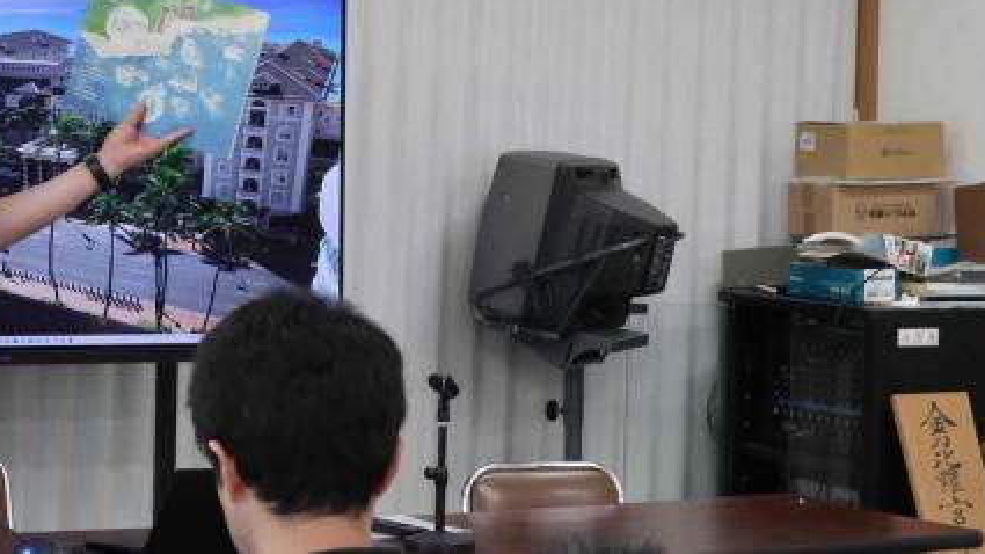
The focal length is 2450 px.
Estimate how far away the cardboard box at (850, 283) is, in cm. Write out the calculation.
Opposite edges: (787, 278), (899, 289)
Actual size ≈ 29.6 cm
Size in pixels = √((899 − 787)² + (289 − 278)²) = 113 px
Depth = focal length × actual size ÷ size in pixels = 2450 × 29.6 ÷ 113 = 641.8 cm
